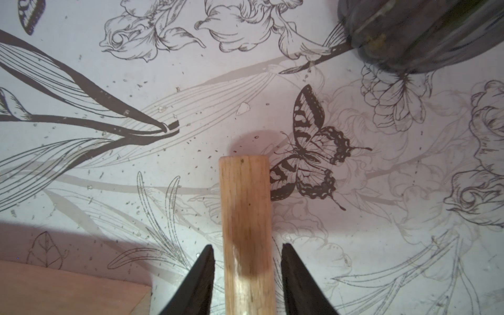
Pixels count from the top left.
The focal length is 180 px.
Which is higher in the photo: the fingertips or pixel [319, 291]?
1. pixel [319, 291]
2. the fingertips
2.
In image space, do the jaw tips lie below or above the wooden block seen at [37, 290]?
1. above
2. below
1.
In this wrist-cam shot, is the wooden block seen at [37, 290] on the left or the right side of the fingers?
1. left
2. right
1.
